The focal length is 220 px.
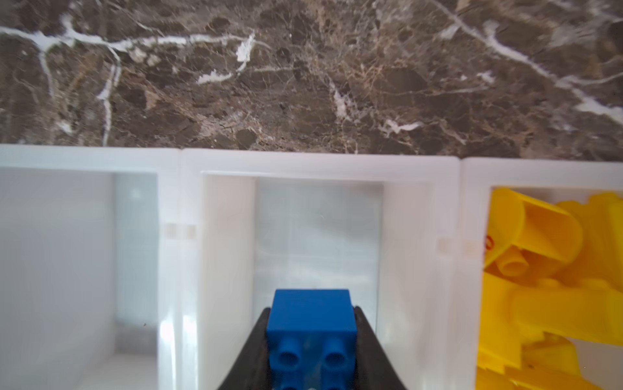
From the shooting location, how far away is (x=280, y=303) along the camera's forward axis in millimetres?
85

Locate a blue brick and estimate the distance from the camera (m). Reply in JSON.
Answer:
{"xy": [312, 320], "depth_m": 0.076}

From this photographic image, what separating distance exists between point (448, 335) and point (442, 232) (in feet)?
0.134

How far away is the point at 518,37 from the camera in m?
0.159

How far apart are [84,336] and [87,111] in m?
0.166

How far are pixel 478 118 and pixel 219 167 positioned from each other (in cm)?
18.4

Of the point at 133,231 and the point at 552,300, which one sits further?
the point at 133,231

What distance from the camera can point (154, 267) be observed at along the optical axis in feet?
0.603

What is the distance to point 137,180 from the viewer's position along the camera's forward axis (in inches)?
7.10

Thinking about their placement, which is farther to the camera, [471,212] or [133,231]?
[133,231]

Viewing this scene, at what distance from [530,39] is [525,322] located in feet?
0.593

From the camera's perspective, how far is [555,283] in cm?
11.0

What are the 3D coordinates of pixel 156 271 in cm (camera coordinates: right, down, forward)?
(-12.8, 5.9, 18.4)

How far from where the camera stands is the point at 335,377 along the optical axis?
0.245ft

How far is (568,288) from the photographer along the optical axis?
10.2 cm

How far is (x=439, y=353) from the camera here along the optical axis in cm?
9.3

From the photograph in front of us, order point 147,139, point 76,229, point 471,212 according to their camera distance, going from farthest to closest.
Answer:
point 147,139 → point 76,229 → point 471,212

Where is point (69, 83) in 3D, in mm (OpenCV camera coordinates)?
(-201, -87, 183)
